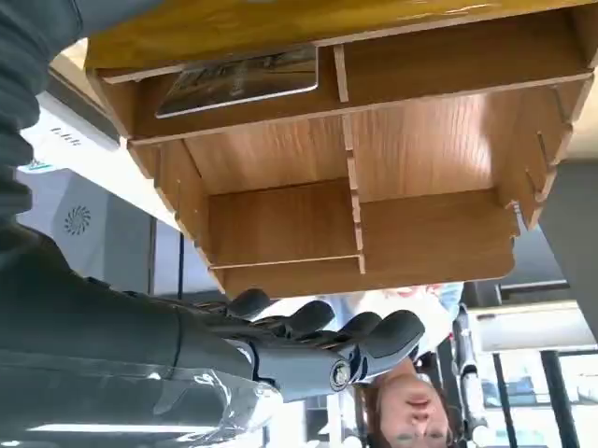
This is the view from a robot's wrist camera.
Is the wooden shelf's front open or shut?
Open
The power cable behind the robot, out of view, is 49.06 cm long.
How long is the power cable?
49.06 cm
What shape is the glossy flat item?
Roughly rectangular
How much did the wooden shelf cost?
I can't tell the shelf's price from the photo.
The card at 238,78 — depth?
Roughly 6 inches.
Can you tell me which is farther away, the point at 434,422 or the point at 488,40?
The point at 434,422.
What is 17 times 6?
It's 102
How far is the point at 546,105 from me, looking through this camera?
Roughly 8 inches.
